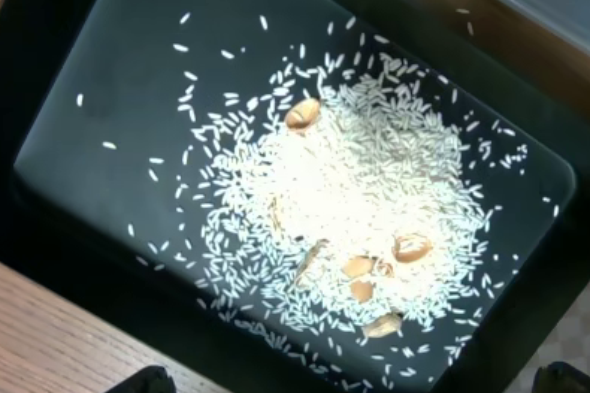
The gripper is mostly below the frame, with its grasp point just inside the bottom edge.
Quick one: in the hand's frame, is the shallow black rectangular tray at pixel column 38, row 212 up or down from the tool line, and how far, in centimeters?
down by 3.2 centimeters
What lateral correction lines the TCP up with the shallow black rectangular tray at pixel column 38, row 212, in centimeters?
left by 15.9 centimeters
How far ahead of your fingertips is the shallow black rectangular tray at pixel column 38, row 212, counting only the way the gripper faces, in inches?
approx. 5.9 inches
